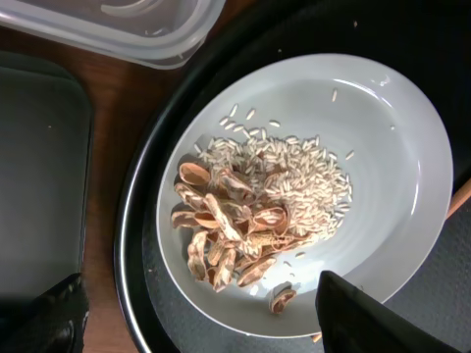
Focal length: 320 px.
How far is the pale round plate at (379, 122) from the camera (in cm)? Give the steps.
Real size ≈ 18.5 cm
Edge pixels: (163, 257), (443, 130)
Apparent size = √((443 − 163)² + (257 − 130)²) = 307 px
Distance = focal length × real size / apparent size = 320 × 18.5 / 307 = 19.3 cm
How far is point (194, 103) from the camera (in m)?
0.173
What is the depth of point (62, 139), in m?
0.183
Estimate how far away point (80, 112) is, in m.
0.180
